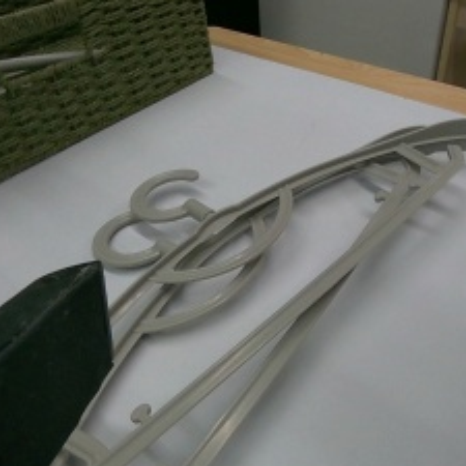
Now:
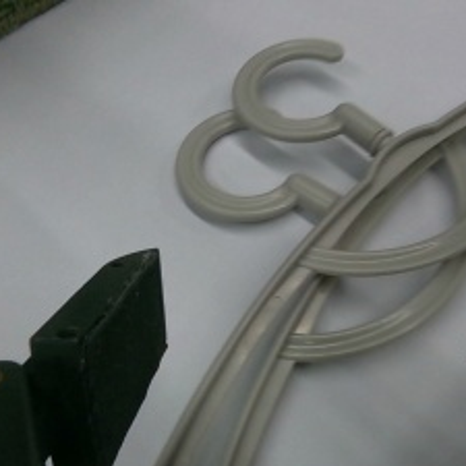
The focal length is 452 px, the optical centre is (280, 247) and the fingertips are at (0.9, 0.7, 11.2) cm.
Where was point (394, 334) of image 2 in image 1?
[208, 309]
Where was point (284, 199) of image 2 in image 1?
[153, 253]
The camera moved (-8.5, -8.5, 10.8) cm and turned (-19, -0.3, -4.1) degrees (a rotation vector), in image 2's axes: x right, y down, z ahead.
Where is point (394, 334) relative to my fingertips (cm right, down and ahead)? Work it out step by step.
In image 1: (208, 309)
Lens distortion: small
Corrected for the turn = (208, 309) rotated by (19, 0.3, 4.1) degrees = (211, 152)
Disparity in x = 211 - 394 = -183 px
Pixels from centre = 211 - 280 = -69 px
Depth = (focal length * move right - pixels from centre * move ahead) / disparity = (452 * (-8.5) - (-69) * 10.8) / (-183) = (-3842 - (-745.2)) / (-183) = -3096.8 / (-183) = 16.9 cm
Right of the camera = (x - centre x) * depth / focal length = (394 - 280) * 16.9 / 452 = 4.3 cm
Down from the camera = (y - centre y) * depth / focal length = (334 - 247) * 16.9 / 452 = 3.3 cm
Offset = (right, down, depth) - fingertips = (4.3, 3.3, 16.9) - (0.9, 0.7, 11.2) = (3.4, 2.6, 5.7) cm
Would closing now pinch that exact spot? no
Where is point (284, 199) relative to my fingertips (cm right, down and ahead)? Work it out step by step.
In image 1: (153, 253)
Lens distortion: small
Corrected for the turn = (153, 253) rotated by (19, 0.3, 4.1) degrees = (154, 88)
Disparity in x = 154 - 284 = -130 px
Pixels from centre = 154 - 280 = -126 px
Depth = (focal length * move right - pixels from centre * move ahead) / disparity = (452 * (-8.5) - (-126) * 10.8) / (-130) = (-3842 - (-1360.8)) / (-130) = -2481.2 / (-130) = 19.1 cm
Right of the camera = (x - centre x) * depth / focal length = (284 - 280) * 19.1 / 452 = 0.2 cm
Down from the camera = (y - centre y) * depth / focal length = (199 - 247) * 19.1 / 452 = -2.0 cm
Offset = (right, down, depth) - fingertips = (0.2, -2.0, 19.1) - (0.9, 0.7, 11.2) = (-0.7, -2.7, 7.9) cm
Would closing now pinch that exact spot? no
